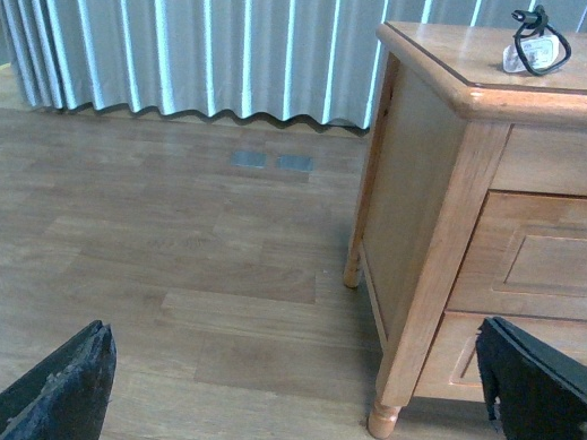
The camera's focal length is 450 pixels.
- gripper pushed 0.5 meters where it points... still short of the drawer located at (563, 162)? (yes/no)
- No
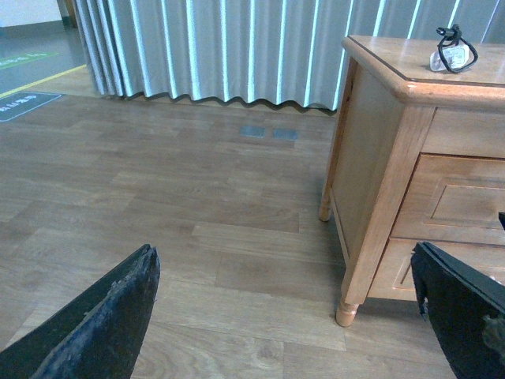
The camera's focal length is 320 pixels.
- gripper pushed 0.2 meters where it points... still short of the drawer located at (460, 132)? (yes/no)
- Yes
